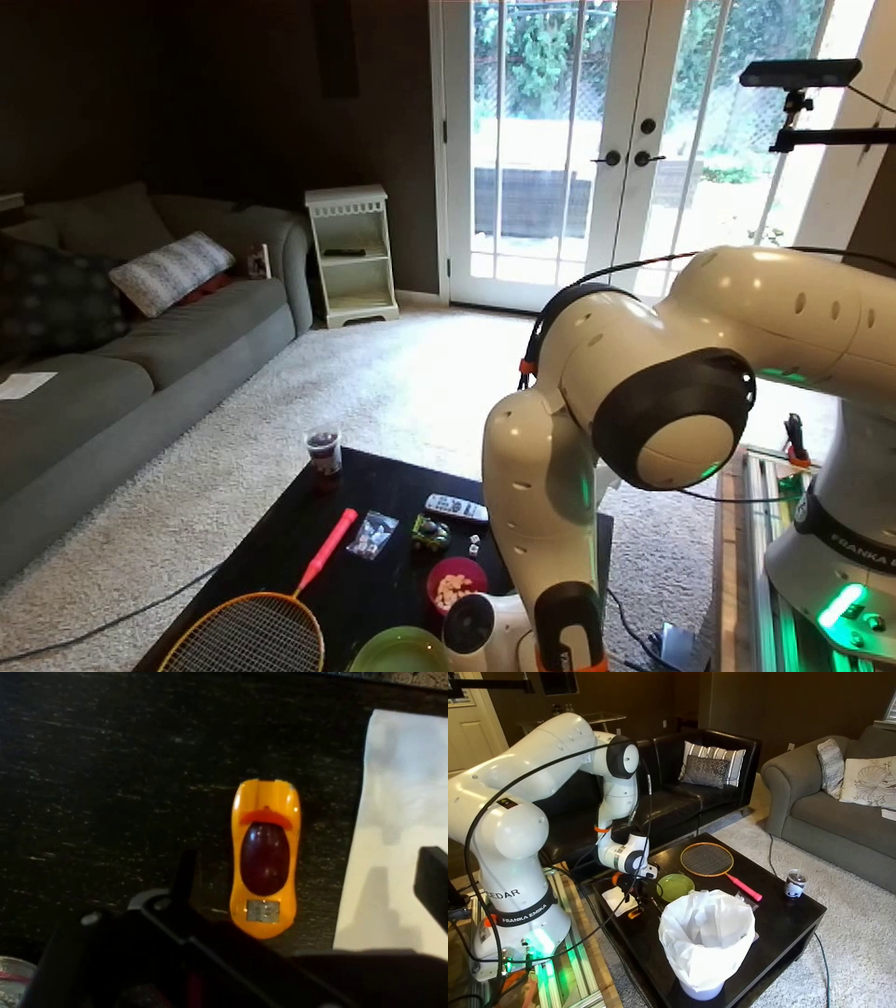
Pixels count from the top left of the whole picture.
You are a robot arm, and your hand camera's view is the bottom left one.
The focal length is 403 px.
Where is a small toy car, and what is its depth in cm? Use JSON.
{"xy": [265, 916], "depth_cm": 17.7}
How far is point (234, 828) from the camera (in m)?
0.180
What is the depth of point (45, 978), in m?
0.087
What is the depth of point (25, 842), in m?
0.200
